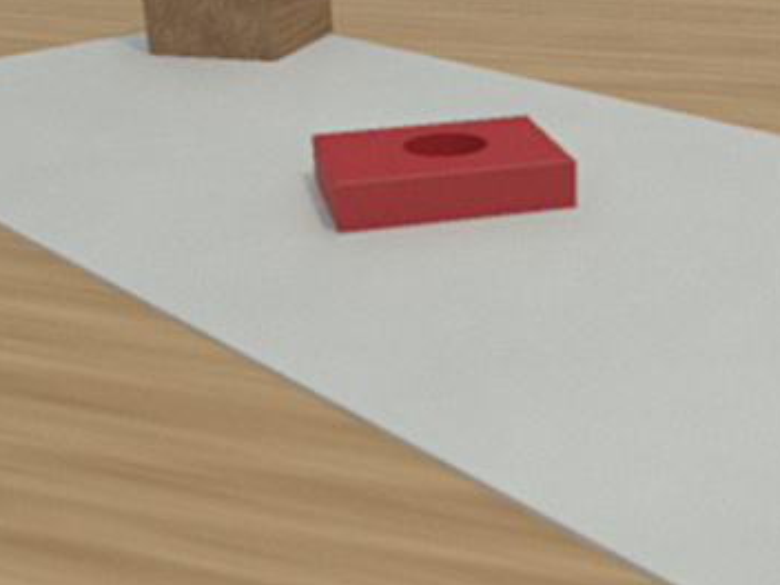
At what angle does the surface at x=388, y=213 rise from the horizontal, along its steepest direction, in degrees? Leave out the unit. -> 90
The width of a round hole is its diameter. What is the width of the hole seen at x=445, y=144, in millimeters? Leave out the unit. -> 25
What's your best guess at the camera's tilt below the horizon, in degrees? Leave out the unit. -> 23
